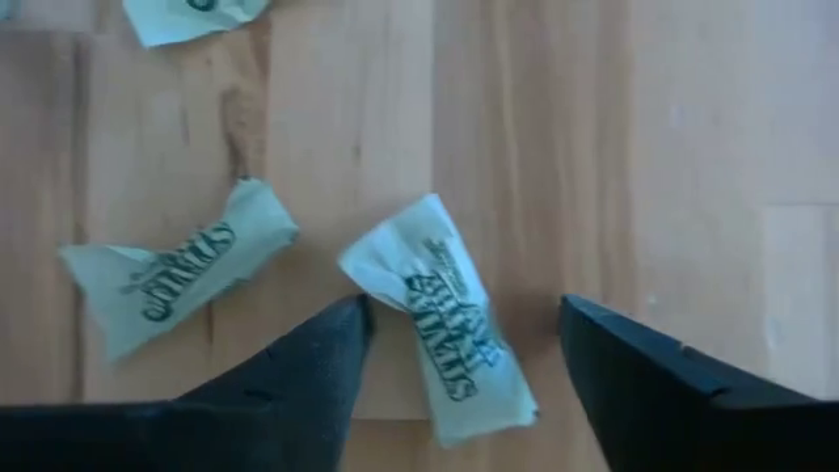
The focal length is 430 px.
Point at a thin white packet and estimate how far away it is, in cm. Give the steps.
Pixel: (407, 262)
Opposite edges: (384, 221), (501, 429)
Size in pixels = √((501 - 384)² + (429 - 221)²) = 239 px
True size ≈ 5.8 cm
Depth = focal length · true size / size in pixels = 430 · 5.8 / 239 = 10.4 cm
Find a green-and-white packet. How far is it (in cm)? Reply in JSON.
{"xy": [193, 21], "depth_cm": 11.0}
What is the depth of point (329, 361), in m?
0.079
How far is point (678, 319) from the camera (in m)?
0.112
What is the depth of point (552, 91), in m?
0.115
